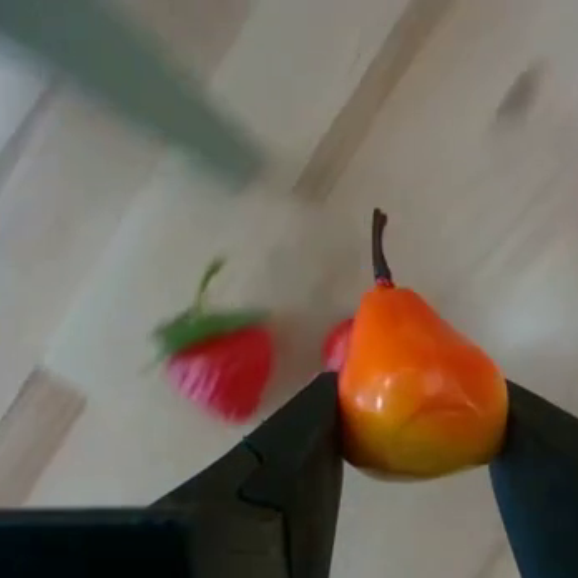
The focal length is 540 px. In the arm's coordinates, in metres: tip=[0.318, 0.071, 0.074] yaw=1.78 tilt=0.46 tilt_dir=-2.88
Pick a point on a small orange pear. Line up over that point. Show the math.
Small orange pear: at (421, 394)
Spot straight below the gripper: (414, 397)
Offset right in the image ~ -0.001 m
Offset up in the image ~ 0.002 m
Image right, in the arm's axes = (cos(yaw), sin(yaw)) = (cos(1.78), sin(1.78)) = (-0.208, 0.978)
Image up, in the arm's axes = (-sin(yaw), cos(yaw)) = (-0.978, -0.208)
Move = offset right * image right + offset up * image up = -0.001 * (-0.208, 0.978) + 0.002 * (-0.978, -0.208) = (-0.002, -0.001) m
New position = tip + move = (0.318, 0.071) + (-0.002, -0.001) = (0.316, 0.070) m
Length of the move = sqrt((-0.002)**2 + (-0.001)**2) = 0.002 m
Lined up to begin with (within 0.02 m)? 0.002 < 0.02, so yes
